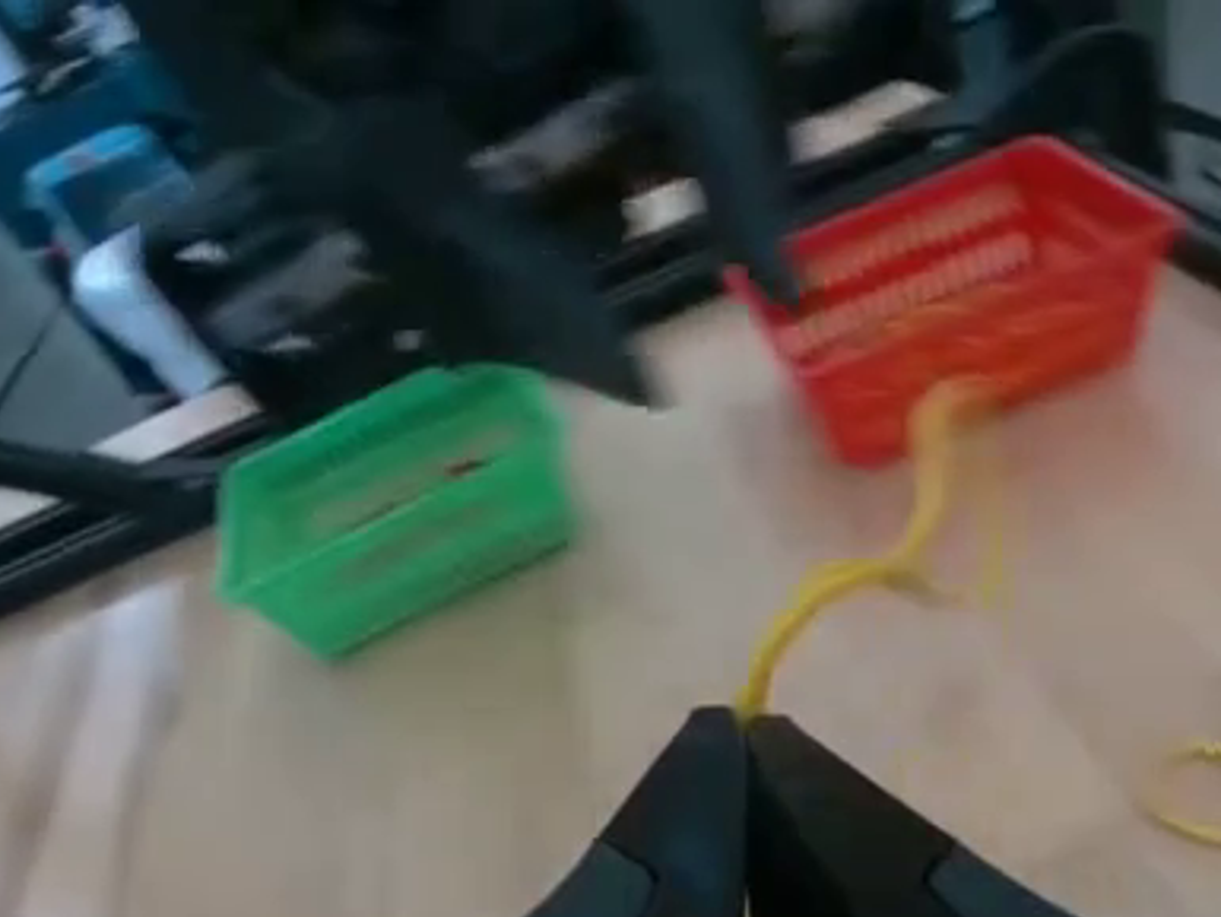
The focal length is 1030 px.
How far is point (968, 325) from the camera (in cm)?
37.7
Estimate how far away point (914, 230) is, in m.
0.46
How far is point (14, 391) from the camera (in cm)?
326.9
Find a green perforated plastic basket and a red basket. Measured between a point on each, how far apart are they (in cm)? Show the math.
Green perforated plastic basket: at (382, 540), depth ≈ 41.0 cm
Red basket: at (1016, 315), depth ≈ 37.9 cm
Offset across the image ≈ 25.5 cm
Depth offset = 41.0 - 37.9 = 3.1 cm
Distance = sqrt(offset across the image^2 + depth offset^2) = sqrt(25.5^2 + 3.1^2) = 25.7 cm
